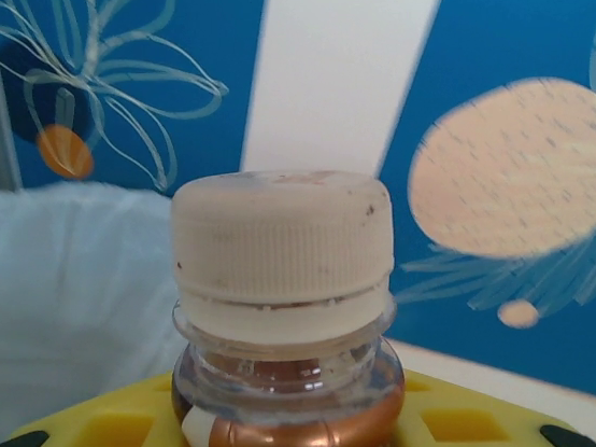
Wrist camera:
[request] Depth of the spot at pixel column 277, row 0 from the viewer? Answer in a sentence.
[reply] The spot at pixel column 277, row 0 appears at a camera distance of 32.4 centimetres.
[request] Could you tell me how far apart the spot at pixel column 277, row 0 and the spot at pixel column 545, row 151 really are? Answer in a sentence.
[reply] The Euclidean distance from the spot at pixel column 277, row 0 to the spot at pixel column 545, row 151 measures 24.8 centimetres.
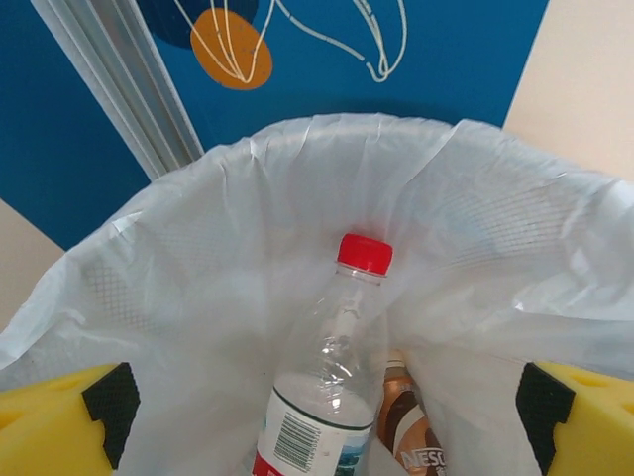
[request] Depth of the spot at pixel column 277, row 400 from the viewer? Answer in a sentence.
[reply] The spot at pixel column 277, row 400 appears at a camera distance of 22.6 centimetres.
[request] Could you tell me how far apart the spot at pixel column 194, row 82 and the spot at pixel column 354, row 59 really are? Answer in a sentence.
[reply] The Euclidean distance from the spot at pixel column 194, row 82 to the spot at pixel column 354, row 59 measures 13.3 centimetres.
